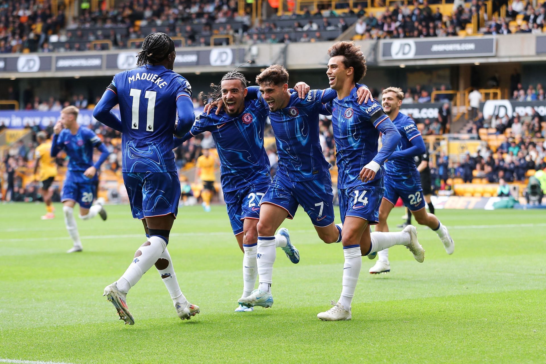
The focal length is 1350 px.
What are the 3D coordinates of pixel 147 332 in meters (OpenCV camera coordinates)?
(-0.98, 1.18, 10.55)

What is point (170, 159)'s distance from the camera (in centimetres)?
1103

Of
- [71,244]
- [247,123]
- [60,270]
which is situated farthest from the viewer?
[71,244]

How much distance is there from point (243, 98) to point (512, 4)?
55.3 m

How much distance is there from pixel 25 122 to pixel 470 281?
65306 mm

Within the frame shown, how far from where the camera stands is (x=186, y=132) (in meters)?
10.8

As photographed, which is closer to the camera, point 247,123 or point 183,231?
point 247,123

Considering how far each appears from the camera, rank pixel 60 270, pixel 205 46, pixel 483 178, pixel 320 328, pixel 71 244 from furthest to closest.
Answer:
pixel 205 46 → pixel 483 178 → pixel 71 244 → pixel 60 270 → pixel 320 328

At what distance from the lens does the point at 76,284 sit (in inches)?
634

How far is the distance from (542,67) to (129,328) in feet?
196

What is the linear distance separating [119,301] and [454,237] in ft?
60.1

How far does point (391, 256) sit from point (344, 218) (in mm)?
9633

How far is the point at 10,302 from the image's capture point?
1347 centimetres

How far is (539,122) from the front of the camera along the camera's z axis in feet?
192

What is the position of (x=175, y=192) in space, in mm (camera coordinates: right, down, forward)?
(-796, 87, 10934)

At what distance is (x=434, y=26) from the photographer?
6681 centimetres

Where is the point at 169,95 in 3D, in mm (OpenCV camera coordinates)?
(-835, -697, 10872)

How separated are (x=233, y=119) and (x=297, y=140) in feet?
2.77

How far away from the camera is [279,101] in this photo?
12.4 m

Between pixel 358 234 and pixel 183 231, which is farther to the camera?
pixel 183 231

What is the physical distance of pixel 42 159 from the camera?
3860 centimetres

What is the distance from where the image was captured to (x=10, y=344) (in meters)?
9.63

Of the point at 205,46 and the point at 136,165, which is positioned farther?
the point at 205,46
